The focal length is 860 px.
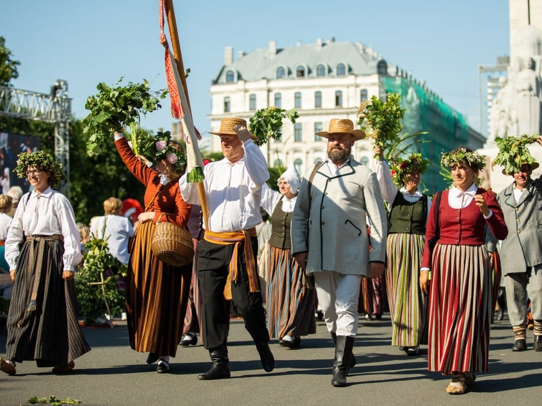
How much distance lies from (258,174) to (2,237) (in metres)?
7.06

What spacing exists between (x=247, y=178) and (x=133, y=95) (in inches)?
58.3

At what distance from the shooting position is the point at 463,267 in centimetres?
728

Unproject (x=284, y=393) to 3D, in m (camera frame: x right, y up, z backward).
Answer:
(0.10, -1.51, -6.82)

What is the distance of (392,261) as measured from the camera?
9.76 m

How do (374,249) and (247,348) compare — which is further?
(247,348)

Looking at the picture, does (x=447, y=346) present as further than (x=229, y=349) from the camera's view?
No

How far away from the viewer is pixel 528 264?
9899 millimetres

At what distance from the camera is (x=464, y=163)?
24.6ft

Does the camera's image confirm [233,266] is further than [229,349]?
No

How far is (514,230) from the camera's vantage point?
33.2ft

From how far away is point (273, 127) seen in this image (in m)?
11.5

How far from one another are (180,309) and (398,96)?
3.26m

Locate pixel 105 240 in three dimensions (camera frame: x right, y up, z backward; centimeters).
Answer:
(-256, -58, -1332)

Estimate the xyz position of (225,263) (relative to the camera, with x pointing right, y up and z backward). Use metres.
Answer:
(-0.40, -0.54, -7.69)

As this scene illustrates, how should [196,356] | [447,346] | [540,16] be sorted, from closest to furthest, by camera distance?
[447,346]
[196,356]
[540,16]

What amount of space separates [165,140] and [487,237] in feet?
14.8

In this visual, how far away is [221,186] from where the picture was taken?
7773mm

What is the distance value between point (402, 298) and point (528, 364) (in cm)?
156

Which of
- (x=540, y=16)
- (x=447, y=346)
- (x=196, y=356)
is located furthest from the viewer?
(x=540, y=16)

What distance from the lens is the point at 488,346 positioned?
7.15 metres

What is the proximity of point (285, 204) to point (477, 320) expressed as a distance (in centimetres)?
396

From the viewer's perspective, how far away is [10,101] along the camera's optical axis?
27.6 meters
